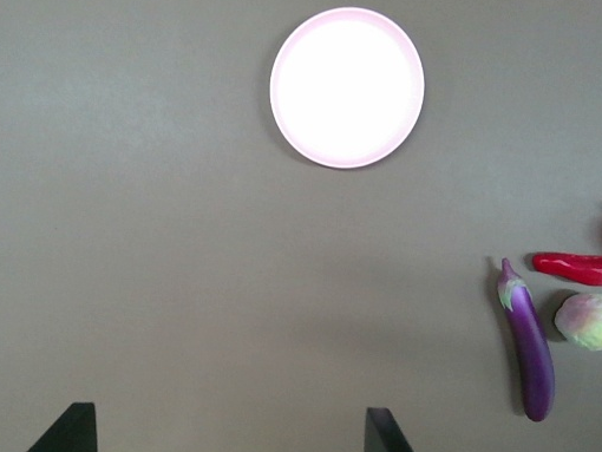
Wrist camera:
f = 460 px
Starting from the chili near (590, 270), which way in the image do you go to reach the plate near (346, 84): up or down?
up
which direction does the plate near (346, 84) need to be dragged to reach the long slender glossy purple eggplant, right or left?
right
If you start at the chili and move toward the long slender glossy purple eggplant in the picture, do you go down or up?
down
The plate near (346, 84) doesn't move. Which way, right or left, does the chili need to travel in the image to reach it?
left
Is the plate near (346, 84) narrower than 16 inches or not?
yes
